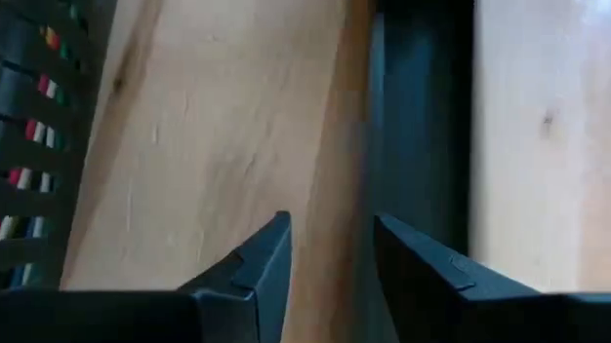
What depth does the camera see point (346,268) at? Tell me briefly.

That's 5.1 inches.

What depth does the camera see point (350,216) at? Tell me briefly.

That's 5.2 inches.

What depth does the camera see point (102,264) at? Tell me briefly.

That's 4.6 inches.

